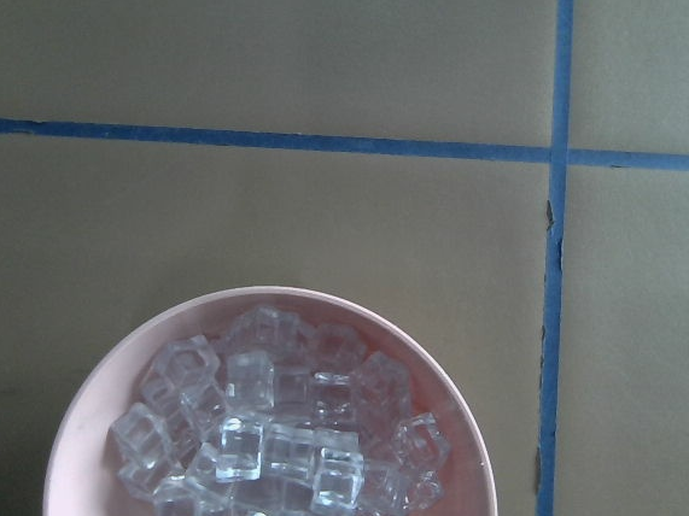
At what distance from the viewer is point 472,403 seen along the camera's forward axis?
34.2cm

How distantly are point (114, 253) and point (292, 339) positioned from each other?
0.145 metres

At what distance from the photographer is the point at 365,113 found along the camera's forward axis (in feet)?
1.174

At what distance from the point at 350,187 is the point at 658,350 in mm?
213

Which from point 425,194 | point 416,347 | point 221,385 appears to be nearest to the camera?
point 416,347

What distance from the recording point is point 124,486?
11.88 inches

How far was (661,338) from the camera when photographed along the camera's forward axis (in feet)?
1.116

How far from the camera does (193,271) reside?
14.01 inches

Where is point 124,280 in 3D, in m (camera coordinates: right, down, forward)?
(-0.141, 0.014, 0.358)

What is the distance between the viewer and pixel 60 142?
36.6cm

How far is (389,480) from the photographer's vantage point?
0.293 metres

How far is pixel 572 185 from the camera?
13.73 inches

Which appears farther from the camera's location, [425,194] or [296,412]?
[425,194]

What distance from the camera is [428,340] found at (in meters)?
0.346

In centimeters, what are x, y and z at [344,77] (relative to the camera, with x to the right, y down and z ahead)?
(0.0, -11.7, 36.0)

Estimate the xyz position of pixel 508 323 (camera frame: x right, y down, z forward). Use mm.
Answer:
(101, 41, 345)

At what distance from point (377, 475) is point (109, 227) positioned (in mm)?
226

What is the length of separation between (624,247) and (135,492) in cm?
31.7

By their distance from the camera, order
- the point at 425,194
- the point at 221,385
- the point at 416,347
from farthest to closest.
the point at 425,194, the point at 221,385, the point at 416,347

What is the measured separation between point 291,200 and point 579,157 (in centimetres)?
18.3

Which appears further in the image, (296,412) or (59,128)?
(59,128)

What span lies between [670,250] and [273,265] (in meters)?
0.246
